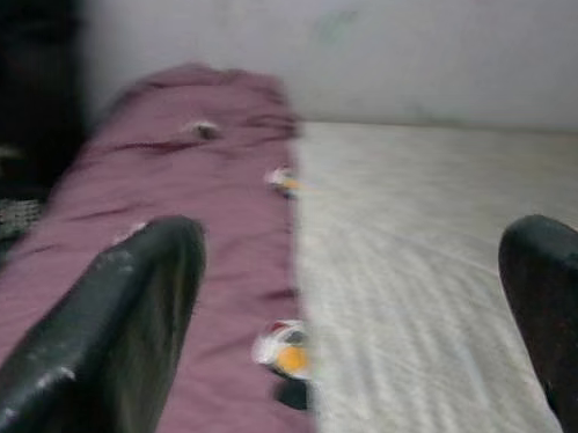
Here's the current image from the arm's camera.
<question>closer one? pixel (226, 287) / pixel (17, 66)
a. pixel (17, 66) b. pixel (226, 287)</question>
<answer>b.</answer>
<question>What's the camera's distance to pixel (408, 221)?
a. 48 centimeters b. 91 centimeters c. 171 centimeters d. 323 centimeters</question>
<answer>b.</answer>
<question>Quick one: depth of pixel (425, 316)?
a. 287 centimeters b. 594 centimeters c. 139 centimeters d. 67 centimeters</question>
<answer>d.</answer>
<question>How far into the scene is pixel (308, 373), counting from the camera?
a. 57 centimeters b. 40 centimeters</question>
<answer>a.</answer>
<question>Depth-wise, how much farther is pixel (459, 226) than pixel (450, 346)?
a. 13 centimeters b. 28 centimeters c. 9 centimeters d. 19 centimeters</question>
<answer>b.</answer>
